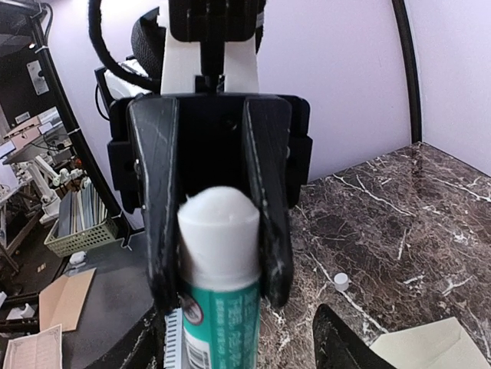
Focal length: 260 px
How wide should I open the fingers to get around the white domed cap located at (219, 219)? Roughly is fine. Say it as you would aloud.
Eighteen millimetres.
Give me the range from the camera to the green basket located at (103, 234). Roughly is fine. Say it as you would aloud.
Seven hundred thirty-nine millimetres.
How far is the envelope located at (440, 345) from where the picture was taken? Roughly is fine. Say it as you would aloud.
Two hundred thirty-nine millimetres.
